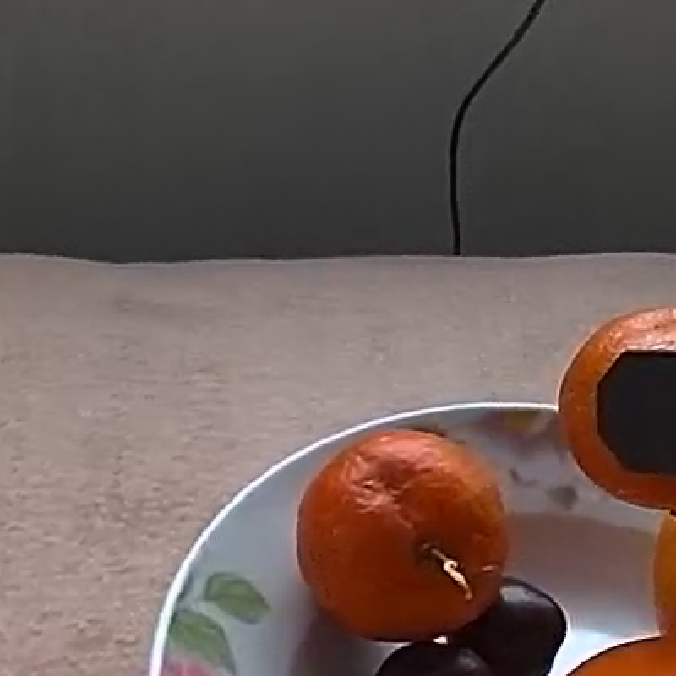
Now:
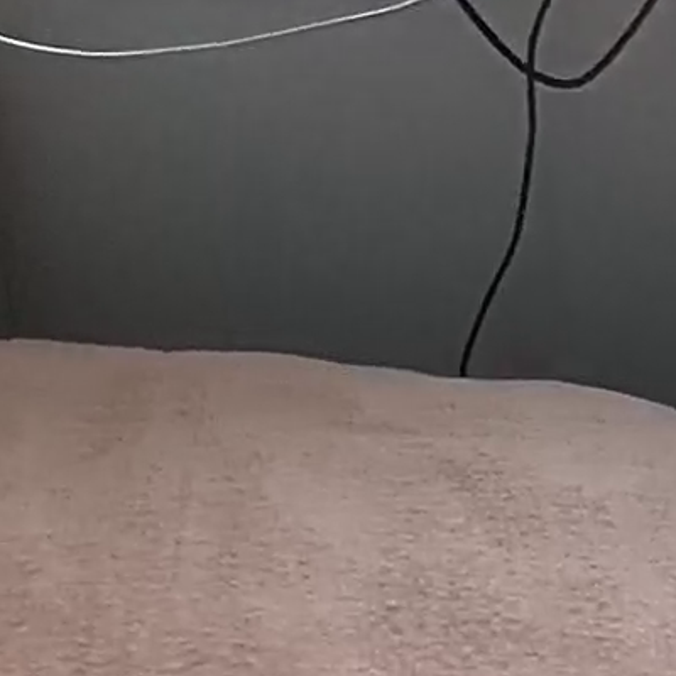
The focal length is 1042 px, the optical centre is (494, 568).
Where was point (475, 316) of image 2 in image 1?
out of view
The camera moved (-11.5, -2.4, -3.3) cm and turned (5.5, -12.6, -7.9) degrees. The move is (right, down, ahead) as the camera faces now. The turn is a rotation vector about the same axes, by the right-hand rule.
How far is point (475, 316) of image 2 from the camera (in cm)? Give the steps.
In image 1: out of view, so can't triangulate
Depth ≈ 49.0 cm
